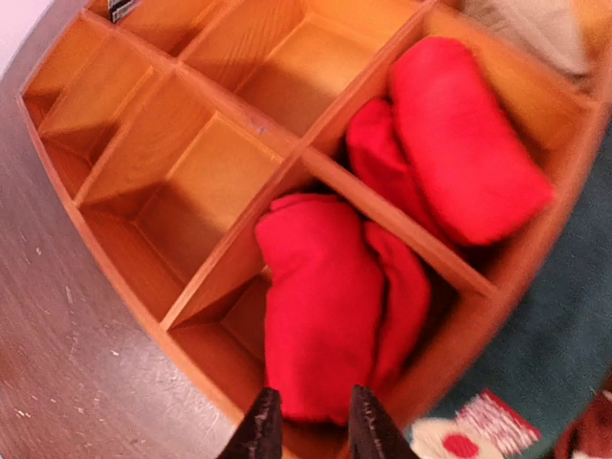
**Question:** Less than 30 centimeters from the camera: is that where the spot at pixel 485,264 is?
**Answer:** Yes.

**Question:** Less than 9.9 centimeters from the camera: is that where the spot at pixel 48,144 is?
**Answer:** No.

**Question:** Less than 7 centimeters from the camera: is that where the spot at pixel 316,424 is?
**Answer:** No.

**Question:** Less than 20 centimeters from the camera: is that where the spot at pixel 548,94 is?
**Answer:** Yes.

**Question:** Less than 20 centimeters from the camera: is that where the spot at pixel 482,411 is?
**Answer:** Yes.

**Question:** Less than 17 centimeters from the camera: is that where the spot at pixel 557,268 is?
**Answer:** Yes.

